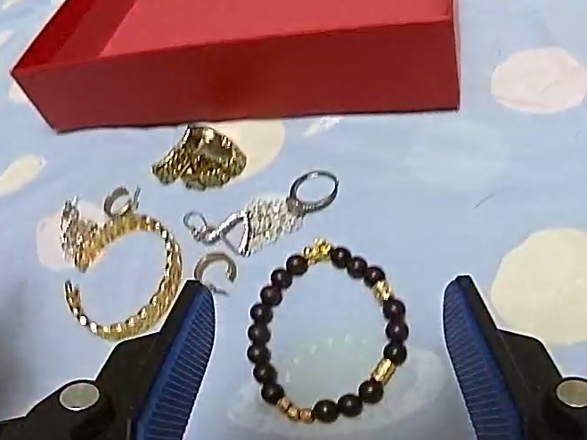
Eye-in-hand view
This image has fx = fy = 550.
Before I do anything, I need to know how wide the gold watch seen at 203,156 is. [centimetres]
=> About 3.1cm.
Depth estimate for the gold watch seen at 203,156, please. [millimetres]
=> About 251mm.
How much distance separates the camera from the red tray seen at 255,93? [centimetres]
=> About 25.4cm.
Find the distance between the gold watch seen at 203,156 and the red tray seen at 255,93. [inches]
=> About 1.5in.
